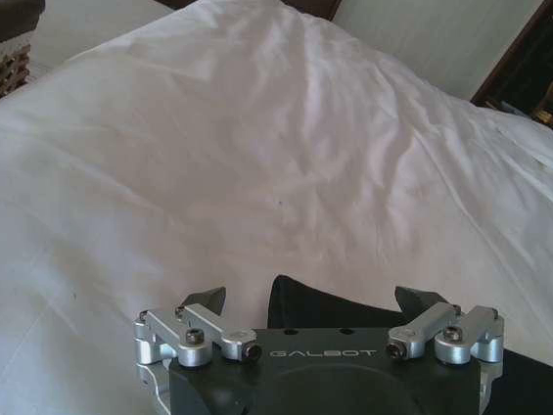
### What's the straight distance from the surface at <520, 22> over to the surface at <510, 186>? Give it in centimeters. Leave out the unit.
331.7

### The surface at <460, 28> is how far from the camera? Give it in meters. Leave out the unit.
3.210

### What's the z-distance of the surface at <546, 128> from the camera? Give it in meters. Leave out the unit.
1.401

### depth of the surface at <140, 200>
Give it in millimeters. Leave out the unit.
232

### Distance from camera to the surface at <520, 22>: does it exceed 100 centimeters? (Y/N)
Y

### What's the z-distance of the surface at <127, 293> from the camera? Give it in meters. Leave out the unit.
0.187

